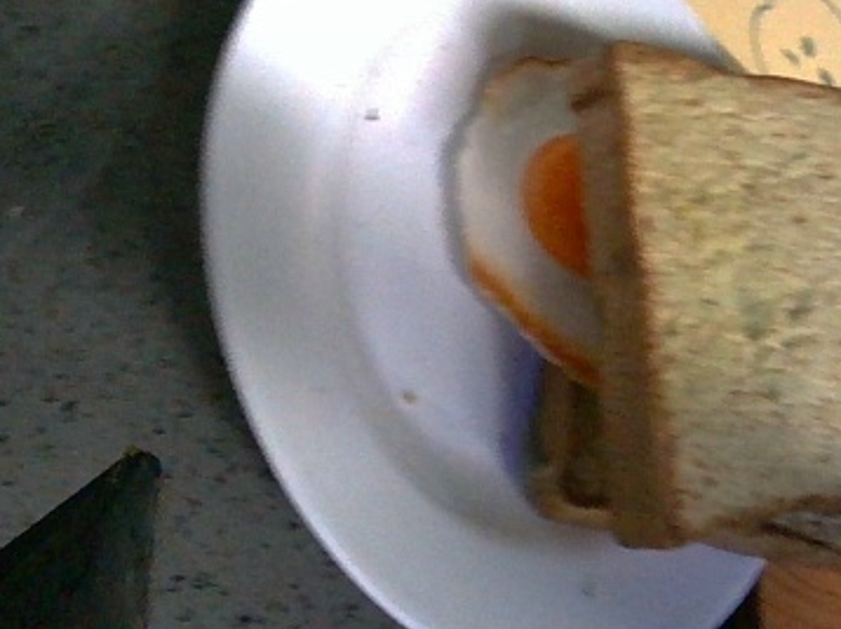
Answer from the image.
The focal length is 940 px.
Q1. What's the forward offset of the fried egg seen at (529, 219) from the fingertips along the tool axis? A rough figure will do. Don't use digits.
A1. One hundred forty millimetres

